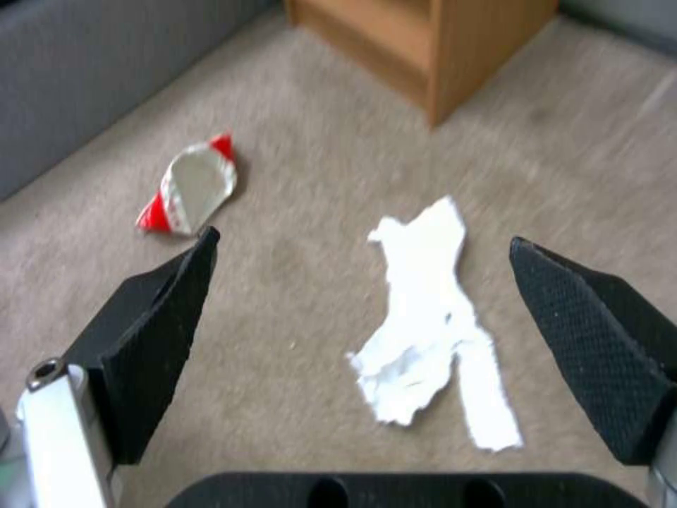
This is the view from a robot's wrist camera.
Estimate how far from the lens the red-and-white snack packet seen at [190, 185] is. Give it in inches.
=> 18.3in.
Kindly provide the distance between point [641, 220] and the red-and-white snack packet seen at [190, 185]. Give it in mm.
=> It comes to 551mm.
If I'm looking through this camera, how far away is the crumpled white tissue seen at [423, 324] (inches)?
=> Close to 13.5in.
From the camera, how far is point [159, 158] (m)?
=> Its depth is about 0.583m.
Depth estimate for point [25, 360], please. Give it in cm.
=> Its depth is about 43.5cm.
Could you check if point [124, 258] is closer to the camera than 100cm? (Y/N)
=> Y.
